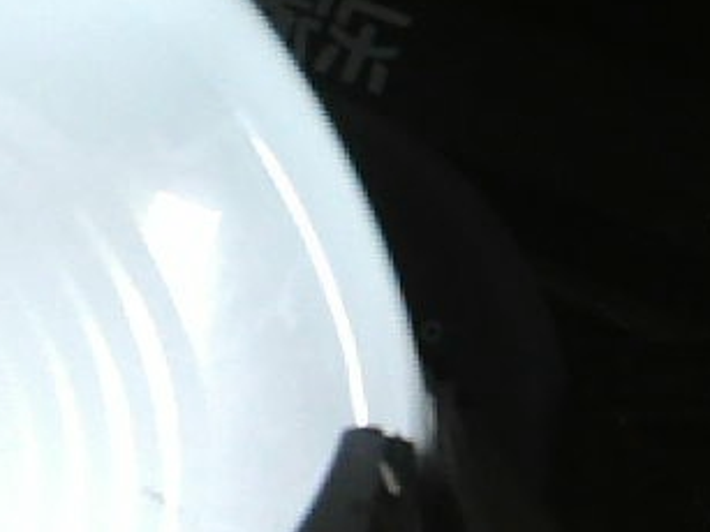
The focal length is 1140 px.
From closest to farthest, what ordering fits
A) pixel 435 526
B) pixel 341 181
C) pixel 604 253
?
pixel 435 526 < pixel 341 181 < pixel 604 253

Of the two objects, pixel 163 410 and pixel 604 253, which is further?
pixel 604 253

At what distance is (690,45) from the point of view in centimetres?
18.2

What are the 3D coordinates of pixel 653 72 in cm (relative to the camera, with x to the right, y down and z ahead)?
(4.9, -3.2, 18.3)

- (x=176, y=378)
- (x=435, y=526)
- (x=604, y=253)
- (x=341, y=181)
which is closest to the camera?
(x=435, y=526)

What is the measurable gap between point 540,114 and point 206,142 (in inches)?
2.80

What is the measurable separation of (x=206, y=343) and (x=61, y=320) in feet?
0.077

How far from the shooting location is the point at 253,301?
140 millimetres

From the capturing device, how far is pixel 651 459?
0.585ft

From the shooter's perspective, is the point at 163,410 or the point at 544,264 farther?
the point at 544,264

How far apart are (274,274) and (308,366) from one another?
12mm

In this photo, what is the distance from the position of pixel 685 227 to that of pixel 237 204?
3.14 inches

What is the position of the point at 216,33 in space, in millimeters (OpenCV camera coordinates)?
(-16, -27, 130)

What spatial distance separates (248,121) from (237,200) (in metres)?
0.010

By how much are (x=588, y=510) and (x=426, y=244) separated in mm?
49

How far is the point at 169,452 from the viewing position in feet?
0.500

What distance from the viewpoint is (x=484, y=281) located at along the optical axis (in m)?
0.185

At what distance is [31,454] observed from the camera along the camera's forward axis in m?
0.162

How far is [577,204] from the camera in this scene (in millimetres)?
185

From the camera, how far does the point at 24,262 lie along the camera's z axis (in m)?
0.158

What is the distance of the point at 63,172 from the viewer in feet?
0.502

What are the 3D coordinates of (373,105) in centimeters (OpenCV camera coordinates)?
(0.3, -2.8, 19.5)

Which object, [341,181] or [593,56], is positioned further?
[593,56]
